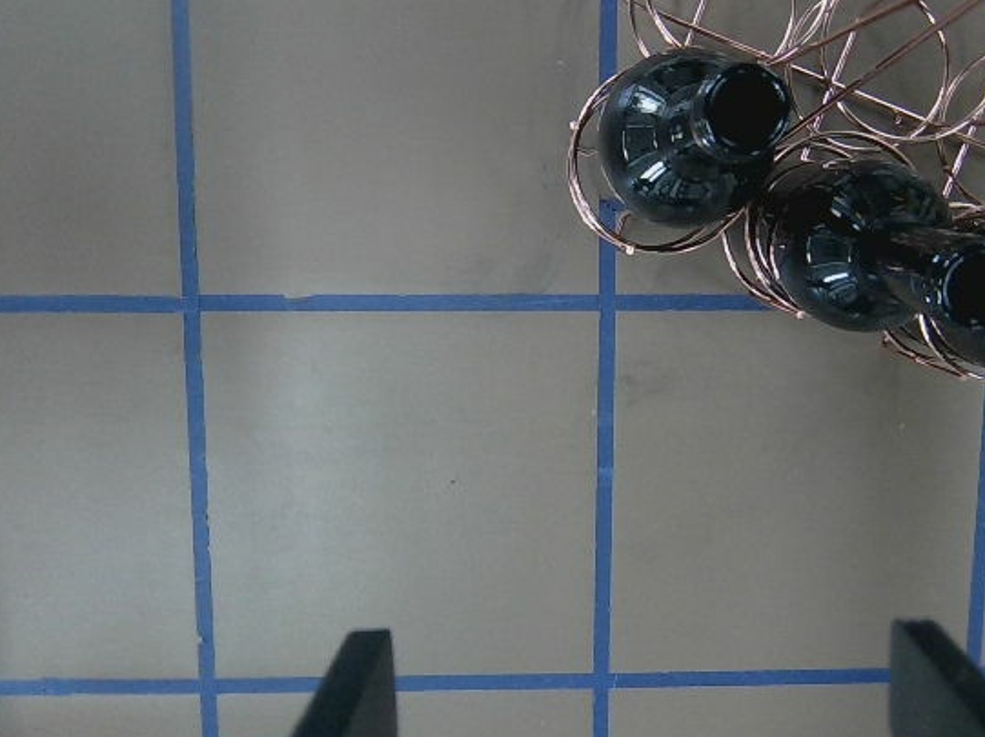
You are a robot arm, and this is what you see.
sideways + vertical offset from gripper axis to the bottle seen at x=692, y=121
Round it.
2 cm right / 11 cm up

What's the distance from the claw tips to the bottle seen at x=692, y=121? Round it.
15 cm

